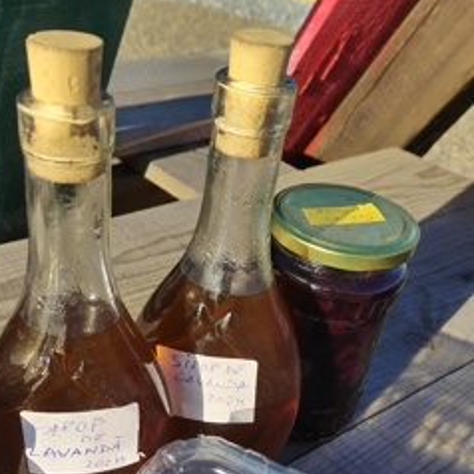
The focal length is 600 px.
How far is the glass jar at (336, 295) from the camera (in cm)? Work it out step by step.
Opposite edges: (314, 182), (327, 437)
Real size ≈ 16.6 cm
Size in pixels = √((327 − 314)² + (437 − 182)²) = 255 px
Distance = focal length × real size / size in pixels = 600 × 16.6 / 255 = 39.1 cm
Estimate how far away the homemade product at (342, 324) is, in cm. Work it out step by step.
Opposite edges: (328, 184), (328, 437)
Real size ≈ 16.4 cm
Size in pixels = 437 − 184 = 253 px
Distance = focal length × real size / size in pixels = 600 × 16.4 / 253 = 38.9 cm
